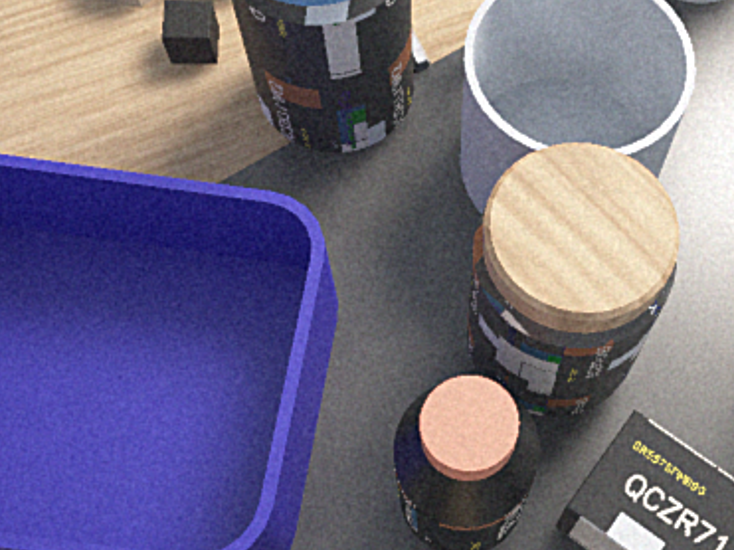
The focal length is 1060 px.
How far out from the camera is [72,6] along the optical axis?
0.517 metres

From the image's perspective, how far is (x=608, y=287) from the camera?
0.331 meters

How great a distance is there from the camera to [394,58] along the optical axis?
0.430 metres

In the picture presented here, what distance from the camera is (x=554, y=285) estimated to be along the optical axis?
33.2 cm

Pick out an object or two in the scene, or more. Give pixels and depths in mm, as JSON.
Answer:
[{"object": "bin", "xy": [46, 370], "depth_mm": 442}]

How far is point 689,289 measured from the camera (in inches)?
17.40

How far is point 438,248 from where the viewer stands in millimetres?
457
